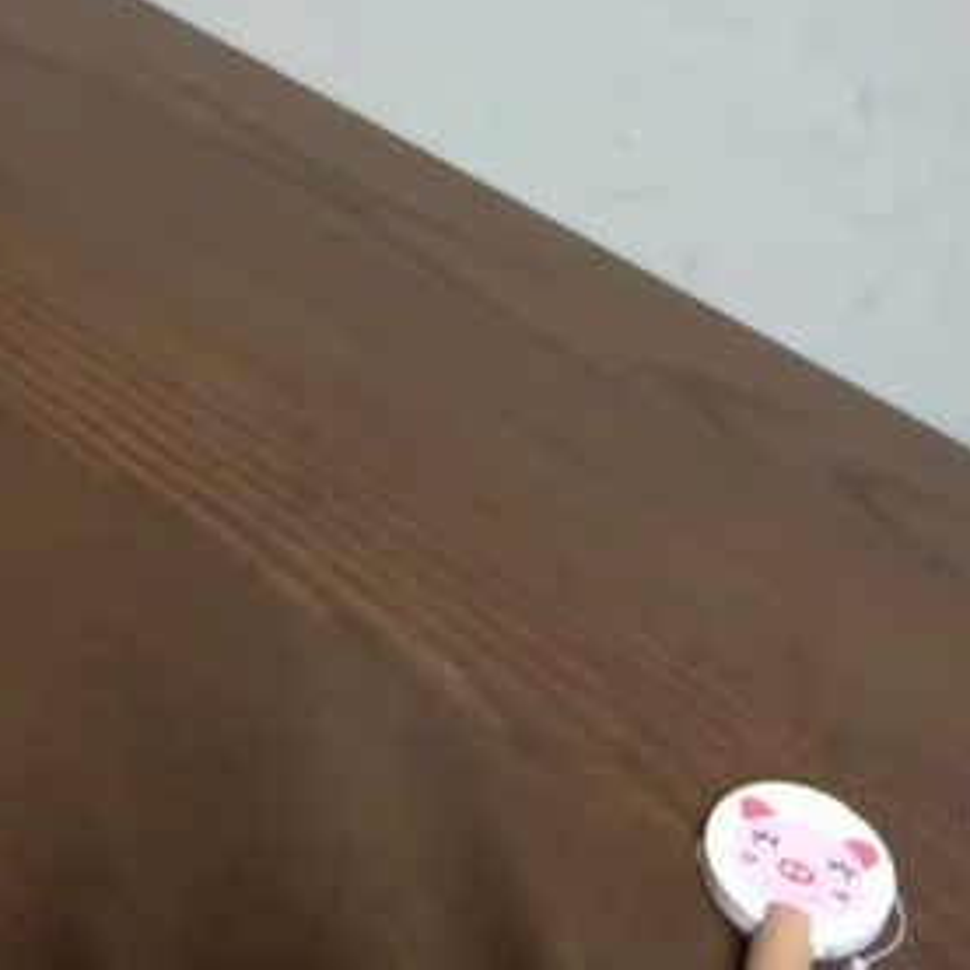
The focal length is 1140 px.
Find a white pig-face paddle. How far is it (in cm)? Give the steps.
Location: (803, 859)
Opposite edges: (704, 833), (895, 903)
Size in the image = √((895 - 704)² + (903 - 833)²) = 203 px
Real size ≈ 5.2 cm
Distance = focal length · real size / size in the image = 1140 · 5.2 / 203 = 29.2 cm
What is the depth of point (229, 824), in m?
0.278
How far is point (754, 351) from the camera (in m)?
0.604
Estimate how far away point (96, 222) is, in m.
0.477
